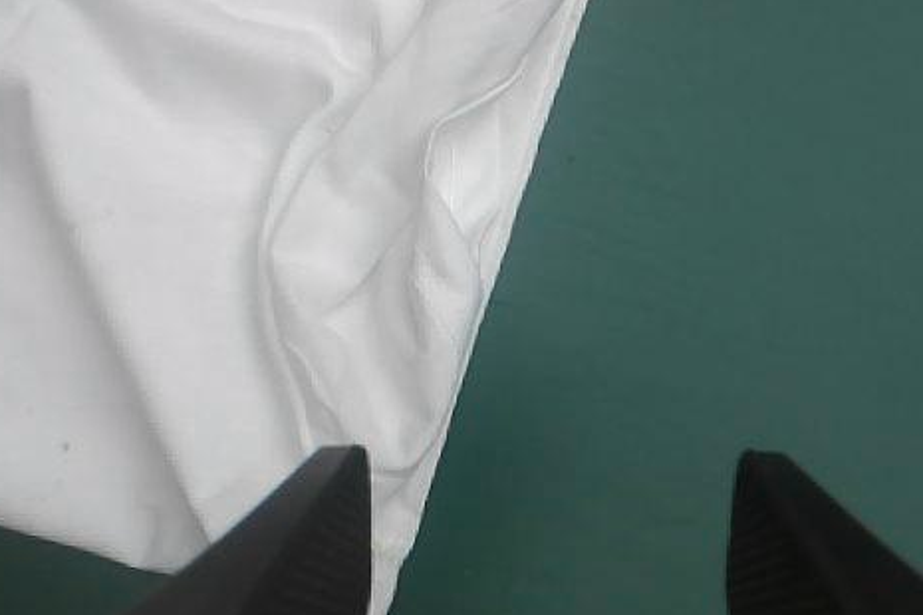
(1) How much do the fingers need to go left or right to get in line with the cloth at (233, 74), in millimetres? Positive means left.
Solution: 102
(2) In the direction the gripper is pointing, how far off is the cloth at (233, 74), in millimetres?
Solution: 215
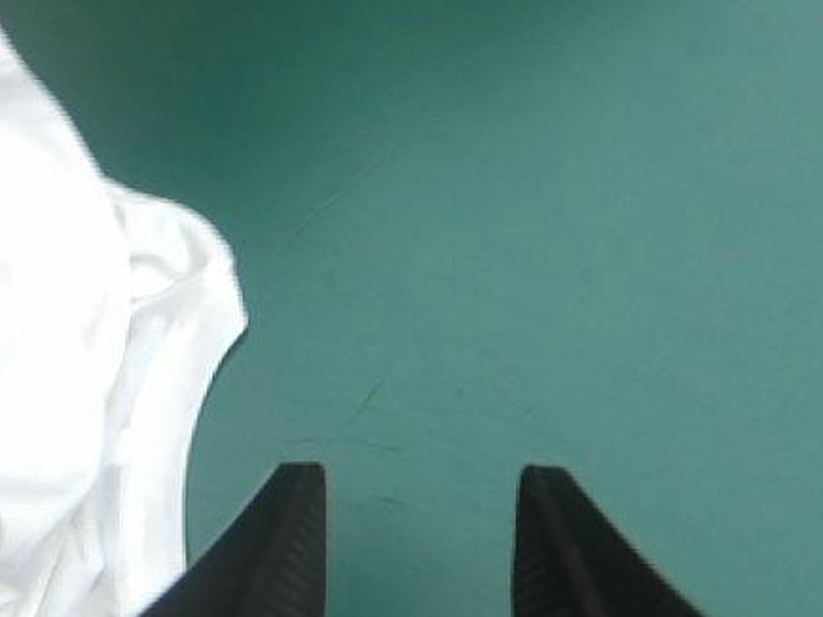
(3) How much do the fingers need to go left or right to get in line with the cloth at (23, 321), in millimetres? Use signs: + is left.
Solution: 149
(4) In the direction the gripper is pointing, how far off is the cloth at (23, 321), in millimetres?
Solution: 225
